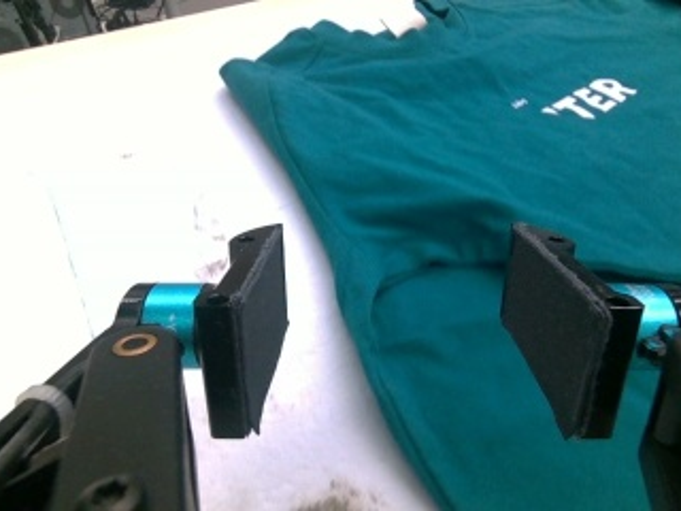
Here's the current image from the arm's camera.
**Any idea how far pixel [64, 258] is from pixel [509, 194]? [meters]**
0.202 meters

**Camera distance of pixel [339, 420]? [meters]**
0.155 meters

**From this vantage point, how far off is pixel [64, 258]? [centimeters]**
20.1 centimeters

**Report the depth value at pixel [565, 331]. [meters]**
0.085 meters

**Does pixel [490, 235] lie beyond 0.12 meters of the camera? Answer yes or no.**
yes

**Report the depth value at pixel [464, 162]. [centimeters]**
23.3 centimeters

